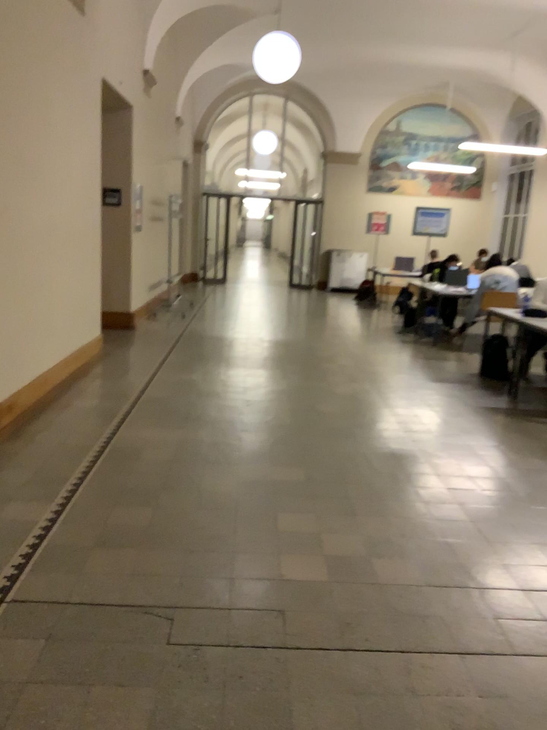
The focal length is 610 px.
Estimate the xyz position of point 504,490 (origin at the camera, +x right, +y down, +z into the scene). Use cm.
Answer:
(131, 75, 344)

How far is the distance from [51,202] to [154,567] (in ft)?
9.49

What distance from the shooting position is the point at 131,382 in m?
5.00

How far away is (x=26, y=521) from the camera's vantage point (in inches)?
107

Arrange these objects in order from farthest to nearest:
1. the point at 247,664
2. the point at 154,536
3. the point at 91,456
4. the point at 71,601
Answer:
1. the point at 91,456
2. the point at 154,536
3. the point at 71,601
4. the point at 247,664

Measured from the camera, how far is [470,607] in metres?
2.32

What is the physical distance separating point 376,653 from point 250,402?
2825 millimetres

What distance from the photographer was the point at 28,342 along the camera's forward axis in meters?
4.09

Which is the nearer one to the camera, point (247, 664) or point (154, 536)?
point (247, 664)

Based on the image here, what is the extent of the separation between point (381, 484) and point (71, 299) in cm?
289

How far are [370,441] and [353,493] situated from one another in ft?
2.80

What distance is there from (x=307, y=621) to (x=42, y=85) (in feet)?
12.0

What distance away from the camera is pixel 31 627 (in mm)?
2047

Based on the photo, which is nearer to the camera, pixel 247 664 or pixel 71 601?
pixel 247 664

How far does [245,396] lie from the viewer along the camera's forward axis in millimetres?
4871

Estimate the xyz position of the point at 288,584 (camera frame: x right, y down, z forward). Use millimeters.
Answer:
(60, 893, 2398)

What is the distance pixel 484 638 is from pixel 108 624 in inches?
51.6

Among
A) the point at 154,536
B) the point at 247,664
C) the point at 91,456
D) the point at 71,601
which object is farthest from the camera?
the point at 91,456

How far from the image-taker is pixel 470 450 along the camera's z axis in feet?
13.3

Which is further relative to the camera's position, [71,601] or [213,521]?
[213,521]

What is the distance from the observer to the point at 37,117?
3928 millimetres

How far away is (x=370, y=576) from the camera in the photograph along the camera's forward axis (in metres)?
2.50

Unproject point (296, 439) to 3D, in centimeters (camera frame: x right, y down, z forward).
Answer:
(16, 54, 404)
